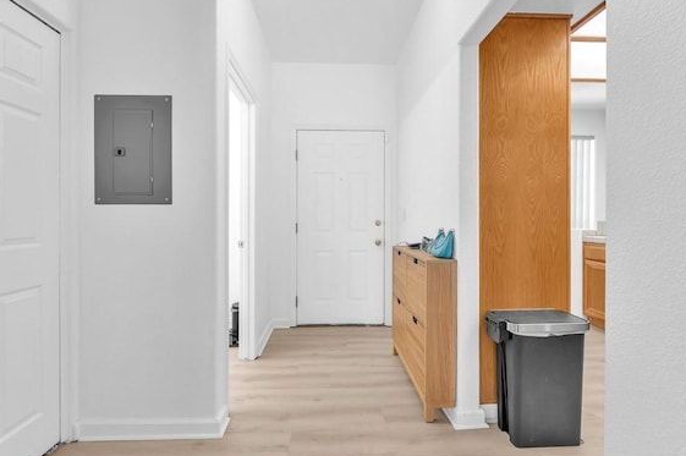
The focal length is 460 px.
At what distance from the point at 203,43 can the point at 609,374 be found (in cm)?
226

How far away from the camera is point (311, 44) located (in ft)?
13.8

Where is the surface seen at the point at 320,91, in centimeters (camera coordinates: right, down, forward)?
(-22, -140, 469)

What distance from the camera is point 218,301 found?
243 centimetres

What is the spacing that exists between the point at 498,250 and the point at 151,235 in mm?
1867

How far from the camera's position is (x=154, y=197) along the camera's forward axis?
93.2 inches

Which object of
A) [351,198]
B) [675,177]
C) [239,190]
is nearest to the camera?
[675,177]

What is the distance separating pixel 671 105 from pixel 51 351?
2587 mm

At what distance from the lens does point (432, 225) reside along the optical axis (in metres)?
3.10

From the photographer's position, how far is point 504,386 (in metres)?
2.44

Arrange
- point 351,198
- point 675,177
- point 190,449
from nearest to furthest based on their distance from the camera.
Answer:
1. point 675,177
2. point 190,449
3. point 351,198

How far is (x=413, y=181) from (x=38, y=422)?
113 inches

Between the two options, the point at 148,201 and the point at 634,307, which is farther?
the point at 148,201

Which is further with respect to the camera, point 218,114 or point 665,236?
point 218,114

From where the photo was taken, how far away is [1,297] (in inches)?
74.2

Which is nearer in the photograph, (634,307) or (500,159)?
(634,307)

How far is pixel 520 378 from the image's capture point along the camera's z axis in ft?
7.57

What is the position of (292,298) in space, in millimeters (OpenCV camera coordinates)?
(-514, 725, 4738)

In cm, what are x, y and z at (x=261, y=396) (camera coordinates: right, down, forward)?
(-51, 106, 290)

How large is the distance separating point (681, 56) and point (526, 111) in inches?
64.8

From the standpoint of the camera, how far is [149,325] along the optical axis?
238 cm

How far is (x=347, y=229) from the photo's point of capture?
478cm

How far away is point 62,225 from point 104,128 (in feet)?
1.73
